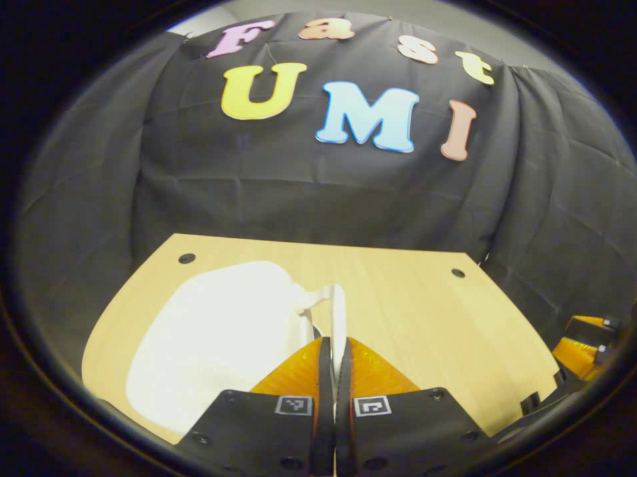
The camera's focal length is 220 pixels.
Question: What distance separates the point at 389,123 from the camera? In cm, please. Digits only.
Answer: 78.8

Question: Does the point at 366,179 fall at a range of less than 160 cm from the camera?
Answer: Yes.

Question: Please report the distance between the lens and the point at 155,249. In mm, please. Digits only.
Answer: 1070

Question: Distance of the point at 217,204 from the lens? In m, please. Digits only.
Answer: 0.962

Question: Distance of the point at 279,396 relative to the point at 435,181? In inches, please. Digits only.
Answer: 41.2

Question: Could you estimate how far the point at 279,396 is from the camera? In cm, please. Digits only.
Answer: 6.8

